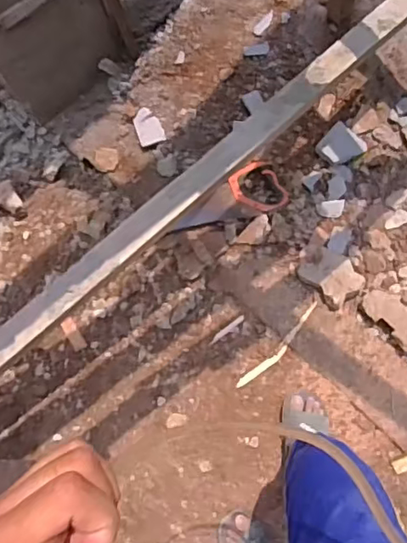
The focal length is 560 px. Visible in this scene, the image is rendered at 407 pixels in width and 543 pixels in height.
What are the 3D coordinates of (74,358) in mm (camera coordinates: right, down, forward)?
(-321, 226, 1516)

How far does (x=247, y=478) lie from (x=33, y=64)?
3.789 feet

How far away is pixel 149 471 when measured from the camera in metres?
1.403

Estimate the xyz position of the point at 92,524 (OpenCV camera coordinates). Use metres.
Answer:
(-0.046, 0.109, 0.252)

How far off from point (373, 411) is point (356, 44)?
2.898 feet

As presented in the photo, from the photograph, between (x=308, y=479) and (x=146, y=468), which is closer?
(x=308, y=479)

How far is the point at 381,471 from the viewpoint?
133.6 cm

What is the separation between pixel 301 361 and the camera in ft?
4.711

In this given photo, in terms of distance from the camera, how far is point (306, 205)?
1511 mm

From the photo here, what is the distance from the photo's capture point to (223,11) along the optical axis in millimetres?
1623

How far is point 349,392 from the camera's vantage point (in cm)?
139.0

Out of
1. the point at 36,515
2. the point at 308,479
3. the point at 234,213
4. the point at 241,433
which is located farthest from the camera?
the point at 234,213

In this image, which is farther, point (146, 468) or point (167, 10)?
point (167, 10)

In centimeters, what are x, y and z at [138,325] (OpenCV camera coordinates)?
(-16.2, 14.4, 153.2)

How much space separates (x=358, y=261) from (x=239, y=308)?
34.8 centimetres

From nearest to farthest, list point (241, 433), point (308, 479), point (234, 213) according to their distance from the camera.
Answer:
point (308, 479) → point (241, 433) → point (234, 213)

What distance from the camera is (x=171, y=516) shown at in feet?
4.514

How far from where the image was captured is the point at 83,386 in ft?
4.920

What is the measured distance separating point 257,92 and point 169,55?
11.44 inches

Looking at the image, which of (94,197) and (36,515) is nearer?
(36,515)

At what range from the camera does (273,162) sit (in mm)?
1527

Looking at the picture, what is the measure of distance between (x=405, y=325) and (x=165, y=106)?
909 mm

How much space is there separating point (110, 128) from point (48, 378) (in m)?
0.706
